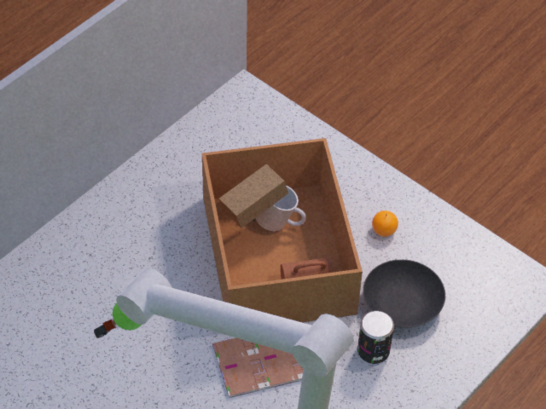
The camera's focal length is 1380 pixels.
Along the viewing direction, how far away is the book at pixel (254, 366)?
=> 10 feet, roughly.
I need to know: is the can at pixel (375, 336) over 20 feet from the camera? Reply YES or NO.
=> NO
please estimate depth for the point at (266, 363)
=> The depth is 10 feet.
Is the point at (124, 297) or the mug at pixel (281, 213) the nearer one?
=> The point at (124, 297) is nearer.
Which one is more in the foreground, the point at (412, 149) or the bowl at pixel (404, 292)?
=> Should be the bowl at pixel (404, 292).
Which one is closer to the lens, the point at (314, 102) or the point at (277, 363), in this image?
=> The closer one is the point at (277, 363).
